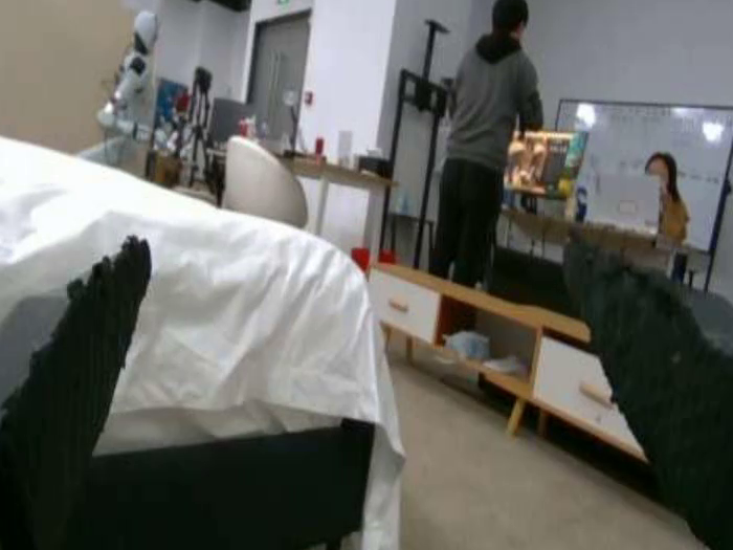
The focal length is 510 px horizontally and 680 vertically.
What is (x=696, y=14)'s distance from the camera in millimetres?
4030

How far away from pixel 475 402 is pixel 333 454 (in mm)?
1621

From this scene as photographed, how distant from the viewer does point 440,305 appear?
2.228 meters

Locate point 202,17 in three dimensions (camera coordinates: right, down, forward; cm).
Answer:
(-226.4, -269.2, 675.5)

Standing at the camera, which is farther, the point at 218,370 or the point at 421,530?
the point at 421,530

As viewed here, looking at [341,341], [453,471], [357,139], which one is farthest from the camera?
[357,139]

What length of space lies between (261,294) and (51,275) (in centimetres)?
24.8

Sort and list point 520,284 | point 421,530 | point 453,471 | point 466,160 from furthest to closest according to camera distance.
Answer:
point 466,160 > point 520,284 > point 453,471 > point 421,530

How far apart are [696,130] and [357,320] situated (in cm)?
407.8

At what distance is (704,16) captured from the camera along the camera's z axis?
3998mm

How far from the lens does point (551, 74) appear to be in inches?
189.95

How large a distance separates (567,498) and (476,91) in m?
1.731

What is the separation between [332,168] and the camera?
2865mm

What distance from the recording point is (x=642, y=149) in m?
4.139

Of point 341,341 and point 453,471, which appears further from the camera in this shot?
point 453,471

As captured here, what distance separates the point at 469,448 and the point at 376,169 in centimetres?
160.9

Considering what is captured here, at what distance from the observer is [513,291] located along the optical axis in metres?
2.254

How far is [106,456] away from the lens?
1.814ft

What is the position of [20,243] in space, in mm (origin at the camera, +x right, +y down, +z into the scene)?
(-344, -23, 472)

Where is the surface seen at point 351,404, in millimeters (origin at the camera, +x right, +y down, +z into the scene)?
(-22, 139, 738)

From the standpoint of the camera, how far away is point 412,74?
414.0 cm

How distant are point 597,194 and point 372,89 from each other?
191.3 cm

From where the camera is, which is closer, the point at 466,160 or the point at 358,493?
the point at 358,493
